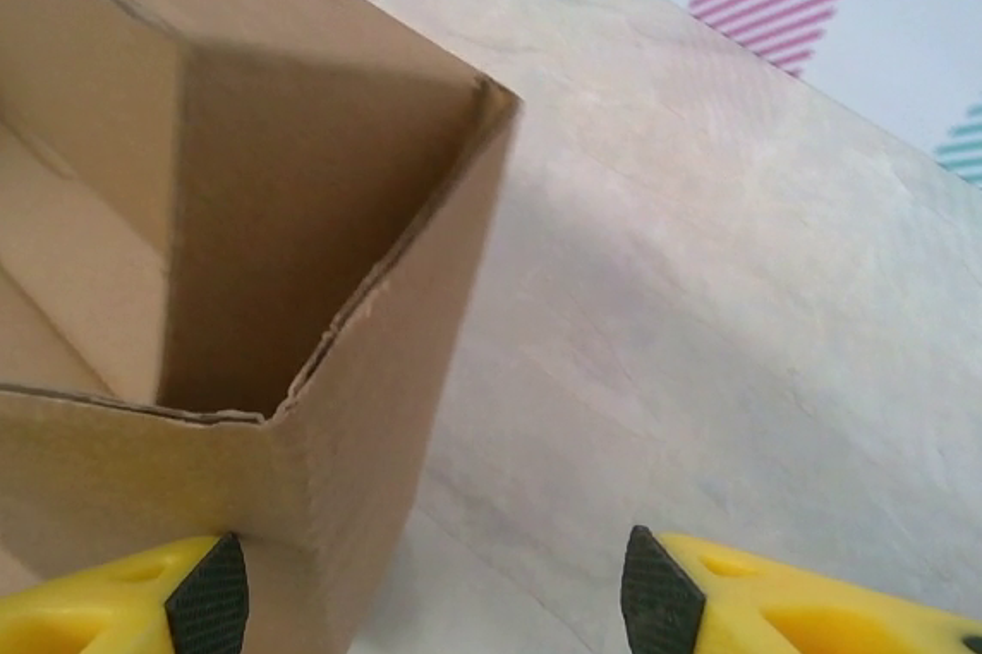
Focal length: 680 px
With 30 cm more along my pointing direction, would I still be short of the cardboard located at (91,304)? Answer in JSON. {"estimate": false}
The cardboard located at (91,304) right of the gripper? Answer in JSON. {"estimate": false}
